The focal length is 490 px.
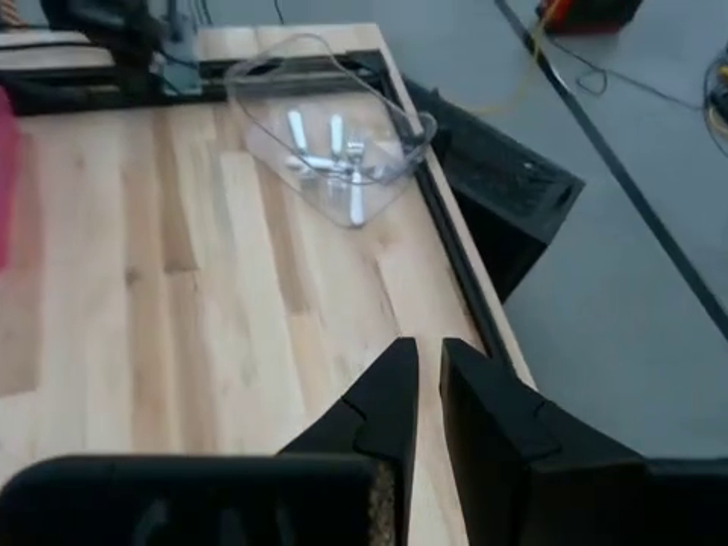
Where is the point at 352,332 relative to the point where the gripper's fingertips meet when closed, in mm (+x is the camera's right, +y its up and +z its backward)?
(-28, -54, -495)

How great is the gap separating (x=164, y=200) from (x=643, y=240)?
1.81 m

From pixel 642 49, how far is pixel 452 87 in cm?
120.8

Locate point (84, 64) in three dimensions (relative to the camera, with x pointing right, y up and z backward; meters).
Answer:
(-0.425, 0.317, -0.758)

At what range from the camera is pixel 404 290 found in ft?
2.12

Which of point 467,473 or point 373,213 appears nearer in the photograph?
point 467,473

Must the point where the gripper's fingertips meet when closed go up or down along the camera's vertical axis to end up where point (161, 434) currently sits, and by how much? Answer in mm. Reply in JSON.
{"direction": "down", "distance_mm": 148}

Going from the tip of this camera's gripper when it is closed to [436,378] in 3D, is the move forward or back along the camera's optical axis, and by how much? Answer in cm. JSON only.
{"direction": "forward", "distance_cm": 47.9}

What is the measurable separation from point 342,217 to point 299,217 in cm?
5.8

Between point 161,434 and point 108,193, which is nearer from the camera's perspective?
point 161,434

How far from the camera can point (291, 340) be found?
587mm

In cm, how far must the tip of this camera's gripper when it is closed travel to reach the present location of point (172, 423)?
48.5

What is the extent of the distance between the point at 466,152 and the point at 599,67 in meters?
1.76

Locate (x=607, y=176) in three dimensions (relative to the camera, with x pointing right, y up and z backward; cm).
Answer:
(102.6, 40.5, -202.6)

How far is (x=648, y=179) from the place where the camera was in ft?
6.68

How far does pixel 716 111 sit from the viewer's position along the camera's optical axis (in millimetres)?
2368

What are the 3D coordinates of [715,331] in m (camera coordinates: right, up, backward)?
(1.252, -0.209, -1.691)

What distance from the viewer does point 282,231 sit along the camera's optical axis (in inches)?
26.19

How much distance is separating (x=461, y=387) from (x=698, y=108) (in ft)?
9.57

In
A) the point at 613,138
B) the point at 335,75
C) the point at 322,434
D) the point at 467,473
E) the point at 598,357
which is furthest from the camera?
the point at 613,138

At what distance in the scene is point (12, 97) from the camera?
0.67 metres

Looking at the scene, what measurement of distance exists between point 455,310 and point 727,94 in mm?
2610

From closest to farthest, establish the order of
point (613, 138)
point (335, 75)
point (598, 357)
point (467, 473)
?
point (467, 473)
point (335, 75)
point (598, 357)
point (613, 138)

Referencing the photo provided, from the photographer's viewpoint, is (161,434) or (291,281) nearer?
(161,434)

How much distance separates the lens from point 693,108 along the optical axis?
2349 mm

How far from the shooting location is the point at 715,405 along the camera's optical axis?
5.027ft

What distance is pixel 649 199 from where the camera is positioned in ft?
6.50
